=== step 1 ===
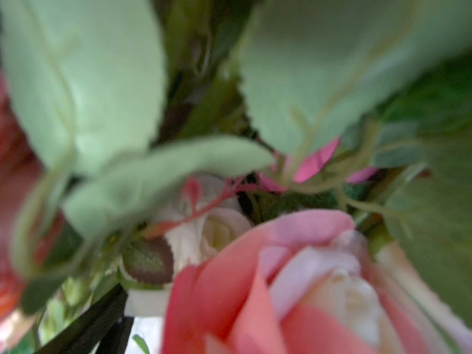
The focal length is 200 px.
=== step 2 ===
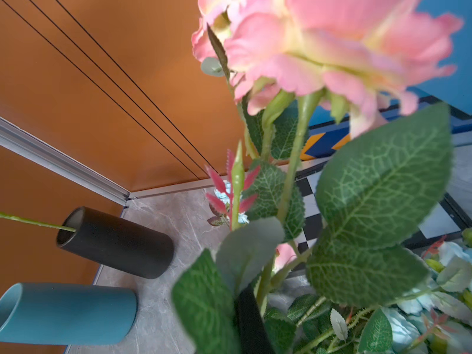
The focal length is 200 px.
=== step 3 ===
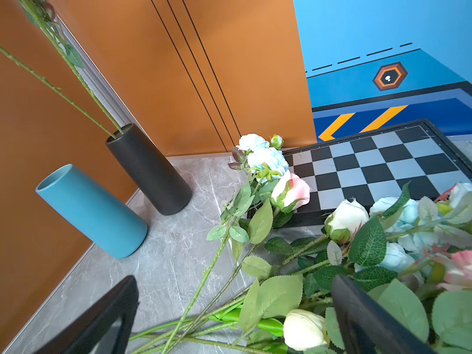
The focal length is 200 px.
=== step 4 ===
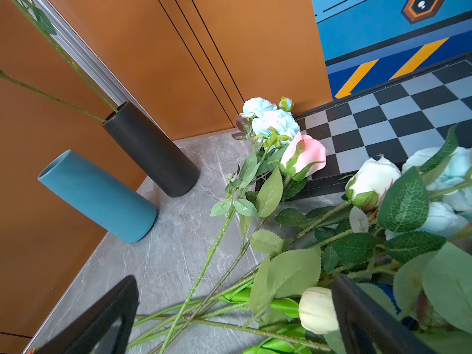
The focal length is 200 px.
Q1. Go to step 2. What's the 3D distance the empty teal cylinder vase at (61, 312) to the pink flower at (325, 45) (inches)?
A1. 19.2 inches

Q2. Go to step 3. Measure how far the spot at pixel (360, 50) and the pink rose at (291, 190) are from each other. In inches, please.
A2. 10.2 inches

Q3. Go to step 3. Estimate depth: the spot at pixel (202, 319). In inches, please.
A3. 11.4 inches

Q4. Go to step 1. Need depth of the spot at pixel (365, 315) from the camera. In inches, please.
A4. 2.6 inches

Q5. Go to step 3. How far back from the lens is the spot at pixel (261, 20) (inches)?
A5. 14.2 inches

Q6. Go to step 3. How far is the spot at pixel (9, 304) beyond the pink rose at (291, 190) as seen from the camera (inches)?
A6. 6.9 inches

